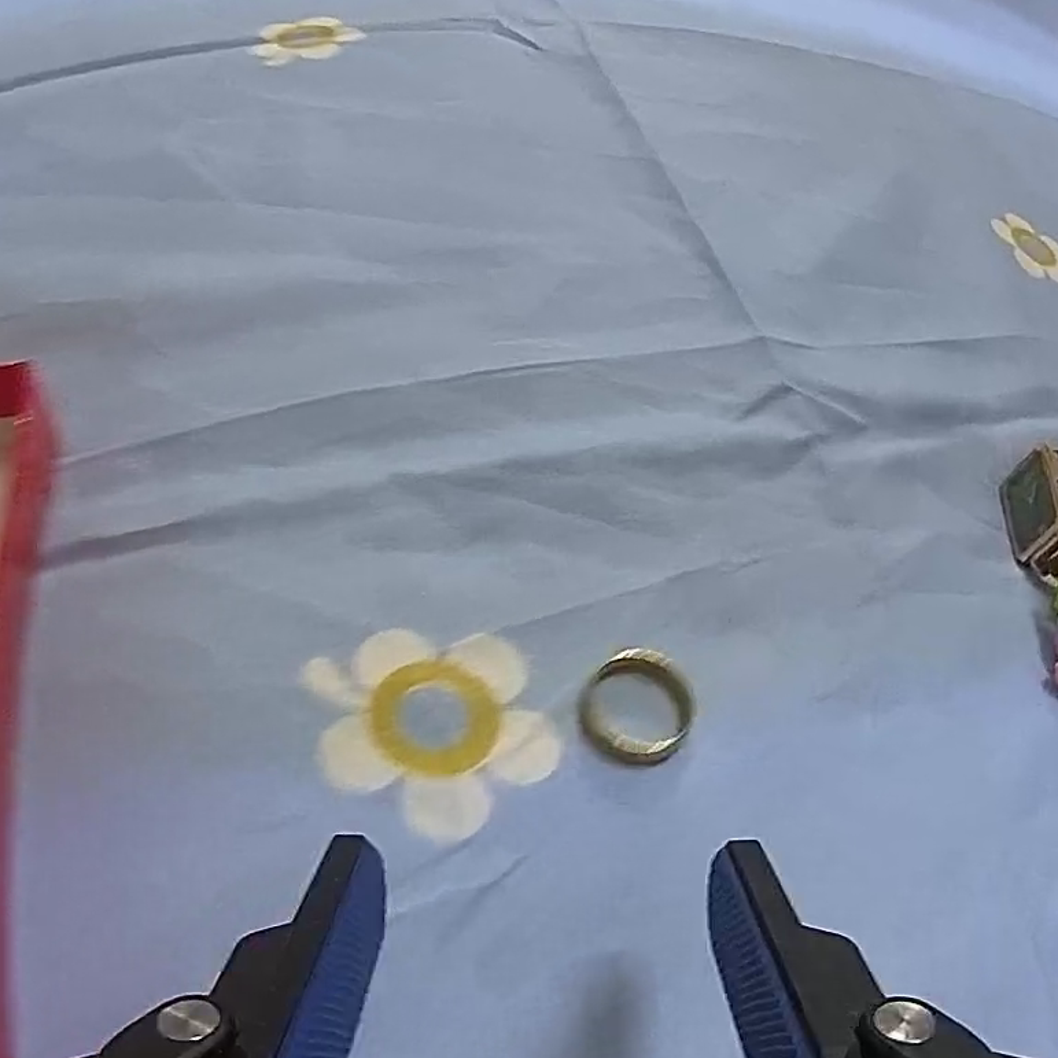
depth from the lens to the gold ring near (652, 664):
18.1 centimetres
